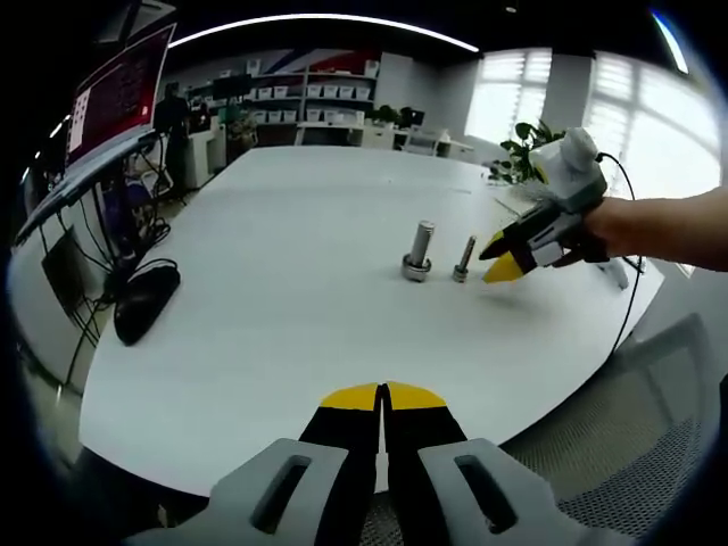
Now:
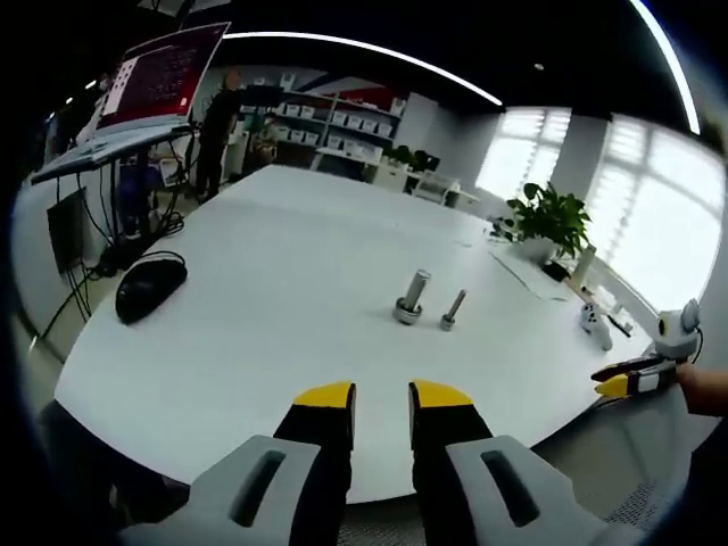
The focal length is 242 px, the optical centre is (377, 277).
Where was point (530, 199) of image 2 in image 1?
[524, 139]
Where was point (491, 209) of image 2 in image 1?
[486, 155]
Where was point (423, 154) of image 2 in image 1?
[407, 110]
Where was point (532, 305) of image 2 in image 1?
hidden
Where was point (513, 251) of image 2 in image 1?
[515, 193]
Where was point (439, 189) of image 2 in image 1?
[429, 142]
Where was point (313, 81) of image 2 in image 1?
[280, 61]
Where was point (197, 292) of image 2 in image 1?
[195, 294]
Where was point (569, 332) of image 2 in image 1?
[585, 272]
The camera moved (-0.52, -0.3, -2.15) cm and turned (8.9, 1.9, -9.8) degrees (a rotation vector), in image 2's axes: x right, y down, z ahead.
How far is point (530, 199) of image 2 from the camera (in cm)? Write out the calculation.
In image 1: (524, 139)
Lens distortion: too large to triangulate
Estimated depth: about 88.3 cm
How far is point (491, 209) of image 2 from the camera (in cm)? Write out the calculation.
In image 1: (486, 155)
Lens distortion: too large to triangulate
Estimated depth: about 426.9 cm
